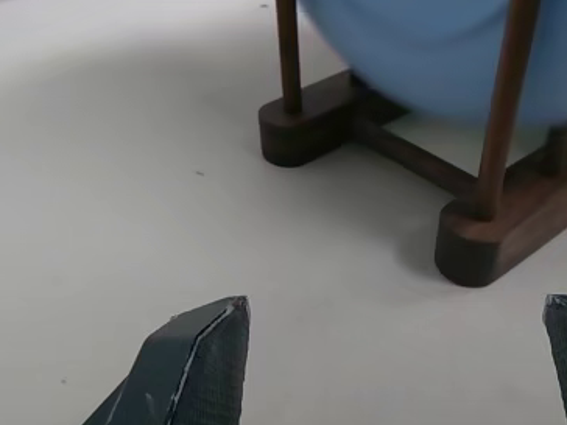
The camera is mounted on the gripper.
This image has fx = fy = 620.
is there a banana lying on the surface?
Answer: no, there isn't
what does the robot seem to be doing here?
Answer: it seems to be placing something into a rack or taking it out.
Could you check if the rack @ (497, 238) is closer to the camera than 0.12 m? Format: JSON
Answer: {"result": false}
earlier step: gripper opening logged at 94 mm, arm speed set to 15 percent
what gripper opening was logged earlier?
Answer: 94 mm
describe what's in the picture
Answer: a dark wooden rack with upright rods stands on a pale surface with a smooth, rounded blue object at it, and dark gripper fingers show at the bottom.
